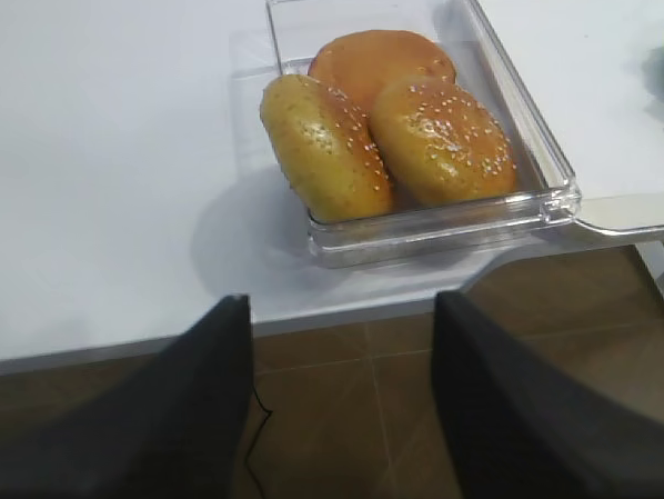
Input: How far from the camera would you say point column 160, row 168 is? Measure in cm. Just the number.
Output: 34.2
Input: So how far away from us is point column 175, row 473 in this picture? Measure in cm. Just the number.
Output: 7.0
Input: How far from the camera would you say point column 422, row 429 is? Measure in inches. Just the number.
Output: 42.7
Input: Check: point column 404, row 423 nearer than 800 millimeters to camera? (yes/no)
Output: no
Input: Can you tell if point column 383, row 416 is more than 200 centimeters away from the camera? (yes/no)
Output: no
